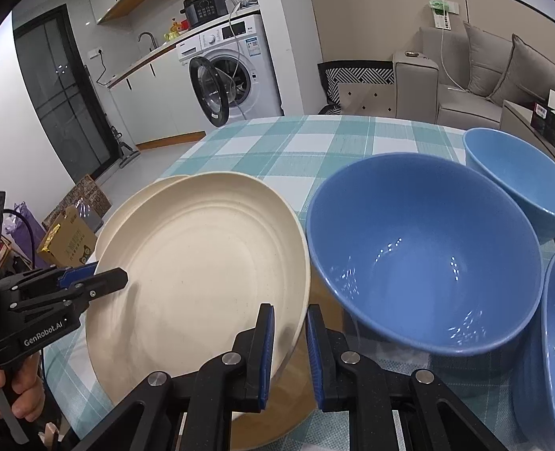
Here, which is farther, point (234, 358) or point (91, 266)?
point (91, 266)

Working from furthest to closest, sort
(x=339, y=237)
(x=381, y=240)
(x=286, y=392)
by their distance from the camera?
(x=381, y=240) > (x=339, y=237) > (x=286, y=392)

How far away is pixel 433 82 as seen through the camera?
0.694 metres

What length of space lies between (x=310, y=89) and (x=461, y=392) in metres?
1.609

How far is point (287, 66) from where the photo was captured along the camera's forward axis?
114.6cm

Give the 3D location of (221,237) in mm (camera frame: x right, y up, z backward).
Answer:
(-44, -9, -190)

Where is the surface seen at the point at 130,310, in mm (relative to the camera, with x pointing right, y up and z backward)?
(-129, -69, -173)

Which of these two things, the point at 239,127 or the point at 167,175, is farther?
the point at 239,127

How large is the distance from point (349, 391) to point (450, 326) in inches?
5.26

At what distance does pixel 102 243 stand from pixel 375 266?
385 millimetres

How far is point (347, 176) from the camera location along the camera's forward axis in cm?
18.4

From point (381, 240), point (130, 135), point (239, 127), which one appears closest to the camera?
point (381, 240)

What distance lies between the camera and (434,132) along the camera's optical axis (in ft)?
1.275

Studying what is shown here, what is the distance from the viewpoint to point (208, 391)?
0.057 meters

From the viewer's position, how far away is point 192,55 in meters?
1.195

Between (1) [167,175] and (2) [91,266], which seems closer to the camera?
(2) [91,266]

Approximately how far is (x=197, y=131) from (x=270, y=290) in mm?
1994

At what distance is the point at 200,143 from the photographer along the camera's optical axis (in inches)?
21.83

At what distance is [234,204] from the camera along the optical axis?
197mm

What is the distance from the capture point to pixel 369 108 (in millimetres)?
1580

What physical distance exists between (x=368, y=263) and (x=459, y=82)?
1.589 metres

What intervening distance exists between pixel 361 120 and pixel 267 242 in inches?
16.24

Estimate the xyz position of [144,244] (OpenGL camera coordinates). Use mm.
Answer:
(-126, -15, -205)
